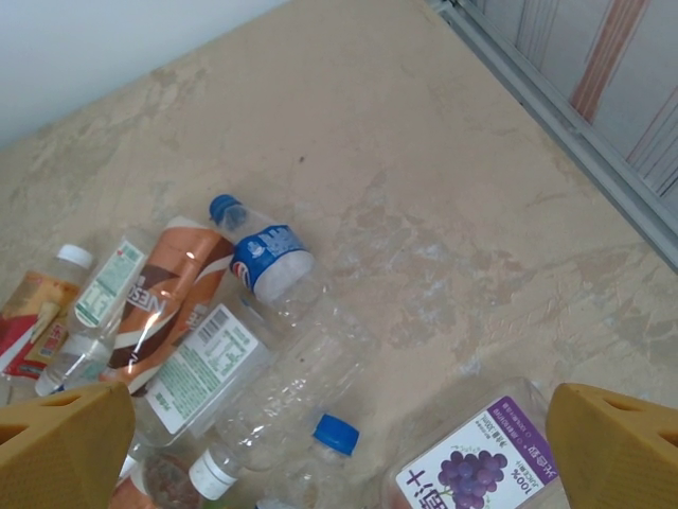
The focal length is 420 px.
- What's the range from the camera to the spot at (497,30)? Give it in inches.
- ~20.0 inches.
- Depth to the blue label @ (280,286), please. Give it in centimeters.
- ~33.9 centimeters.
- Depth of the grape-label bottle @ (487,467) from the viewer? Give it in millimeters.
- ~260 millimeters.
